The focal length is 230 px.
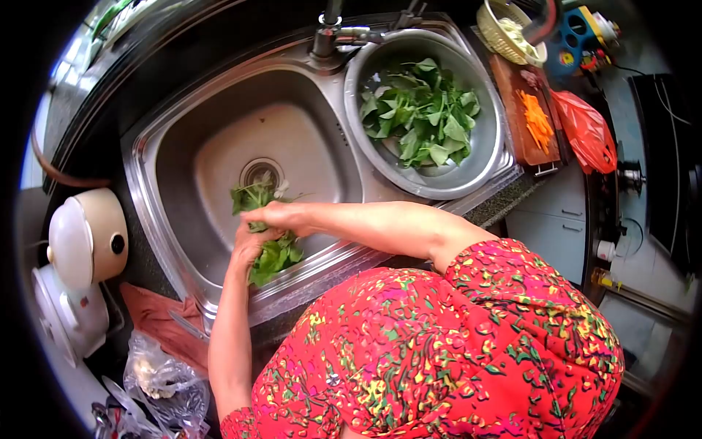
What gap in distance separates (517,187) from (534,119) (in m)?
0.177

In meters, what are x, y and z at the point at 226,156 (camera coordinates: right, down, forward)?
(-0.320, -0.152, 0.444)

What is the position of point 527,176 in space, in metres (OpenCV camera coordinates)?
(0.416, -0.113, 0.444)

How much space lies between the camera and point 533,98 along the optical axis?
36.5 centimetres

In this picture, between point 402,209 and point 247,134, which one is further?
point 247,134

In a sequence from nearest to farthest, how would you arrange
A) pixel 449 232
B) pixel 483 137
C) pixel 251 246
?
pixel 449 232
pixel 251 246
pixel 483 137

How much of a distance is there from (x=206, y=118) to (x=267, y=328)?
0.475 meters

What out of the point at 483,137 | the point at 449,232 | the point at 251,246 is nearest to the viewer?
the point at 449,232

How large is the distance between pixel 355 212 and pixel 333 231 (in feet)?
0.157

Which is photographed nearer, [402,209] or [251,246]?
[402,209]

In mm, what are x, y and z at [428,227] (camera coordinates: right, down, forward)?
(79, 7, 257)

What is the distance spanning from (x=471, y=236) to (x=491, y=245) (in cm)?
5.0

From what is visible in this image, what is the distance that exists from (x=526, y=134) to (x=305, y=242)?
0.588 m

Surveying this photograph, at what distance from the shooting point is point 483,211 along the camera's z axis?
42.0 centimetres

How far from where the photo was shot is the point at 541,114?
1.215 ft

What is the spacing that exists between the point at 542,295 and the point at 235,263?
382 millimetres

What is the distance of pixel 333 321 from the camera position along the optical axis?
201 mm

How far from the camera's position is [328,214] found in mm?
307

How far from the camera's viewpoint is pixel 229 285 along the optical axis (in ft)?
0.967

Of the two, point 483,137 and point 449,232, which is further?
point 483,137

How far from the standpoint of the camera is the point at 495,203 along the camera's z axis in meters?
0.426

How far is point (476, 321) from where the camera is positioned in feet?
0.429

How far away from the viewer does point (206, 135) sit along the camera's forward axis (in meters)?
0.402
